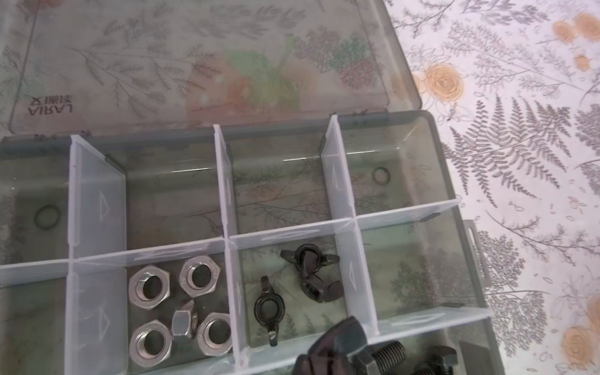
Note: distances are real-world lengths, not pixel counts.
- est. distance pixel (66, 138) to pixel (285, 52): 17.2 cm.
- range pixel (520, 46) to pixel (290, 244): 31.3 cm.
- closest to lens, pixel (495, 165) or pixel (306, 320): Pixel (306, 320).
- camera range to pixel (290, 244): 21.4 cm.
- est. distance pixel (505, 21) to pixel (306, 320): 35.3 cm.
